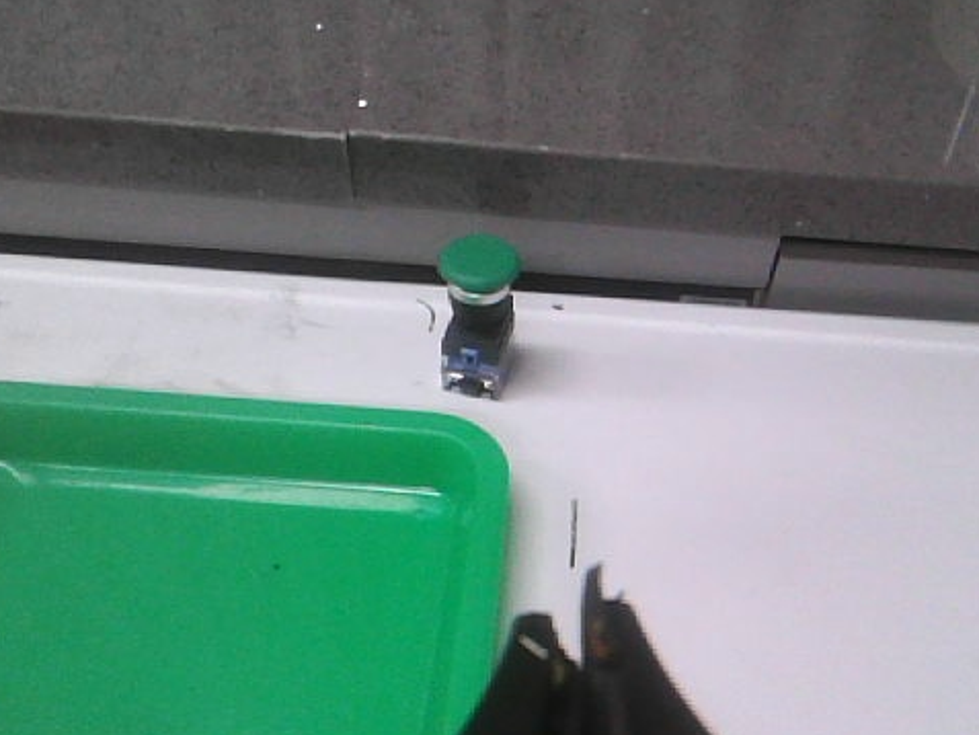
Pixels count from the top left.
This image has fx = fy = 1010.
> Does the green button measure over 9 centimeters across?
No
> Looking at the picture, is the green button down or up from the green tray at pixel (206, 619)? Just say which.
Up
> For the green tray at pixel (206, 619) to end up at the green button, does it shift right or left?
Right
